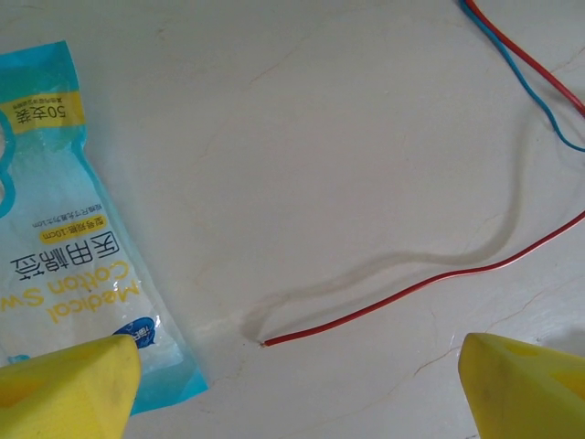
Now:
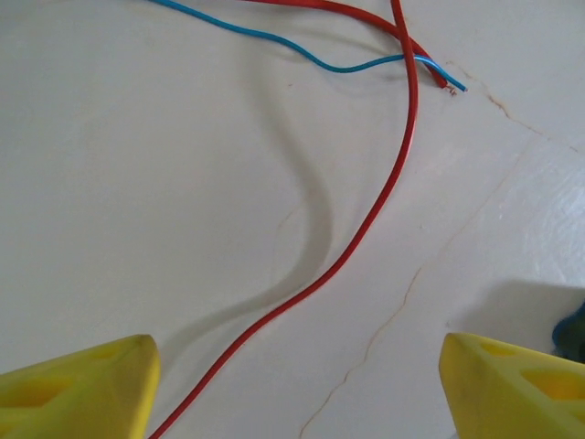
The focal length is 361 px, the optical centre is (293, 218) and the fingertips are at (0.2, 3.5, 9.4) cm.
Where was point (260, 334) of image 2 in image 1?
[441, 282]
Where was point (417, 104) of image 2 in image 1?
out of view
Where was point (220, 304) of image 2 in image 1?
[429, 249]
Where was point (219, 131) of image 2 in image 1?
[487, 144]
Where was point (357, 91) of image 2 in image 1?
[571, 164]
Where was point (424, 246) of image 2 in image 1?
[552, 278]
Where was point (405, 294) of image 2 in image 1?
[526, 304]
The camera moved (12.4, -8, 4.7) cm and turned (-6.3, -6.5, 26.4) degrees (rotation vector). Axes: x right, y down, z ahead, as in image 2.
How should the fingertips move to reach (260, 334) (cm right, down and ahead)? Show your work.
Match in image 1: (441, 282)
Lens distortion: small
Without the rotation = (441, 282) rotated by (6.3, 6.5, -26.4) degrees = (494, 160)
Shift in x = 494 - 260 = 234 px
Pixels from centre = 494 - 293 = 201 px
Depth = (focal length × move right - pixels from centre × move ahead) / shift = (361 × 12.4 - 201 × 4.7) / 234 = (4476.4 - 944.7) / 234 = 3531.7 / 234 = 15.1 cm
Right of the camera = (x - centre x) × depth / focal length = (260 - 293) × 15.1 / 361 = -1.4 cm
Down from the camera = (y - centre y) × depth / focal length = (334 - 218) × 15.1 / 361 = 4.9 cm
From the fingertips = (right, down, depth) - fingertips = (-1.4, 4.9, 15.1) - (0.2, 3.5, 9.4) = (-1.6, 1.4, 5.7) cm
Between the fingers? no
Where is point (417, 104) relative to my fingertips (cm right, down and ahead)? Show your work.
Match in image 1: out of view, so can't triangulate
Depth by eye ≈ 13.4 cm
Right of the camera = (x - centre x) × depth / focal length = (417 - 293) × 13.4 / 361 = 4.6 cm
Down from the camera = (y - centre y) × depth / focal length = (104 - 218) × 13.4 / 361 = -4.2 cm
From the fingertips = (right, down, depth) - fingertips = (4.6, -4.2, 13.4) - (0.2, 3.5, 9.4) = (4.4, -7.7, 4.0) cm
Between the fingers? no
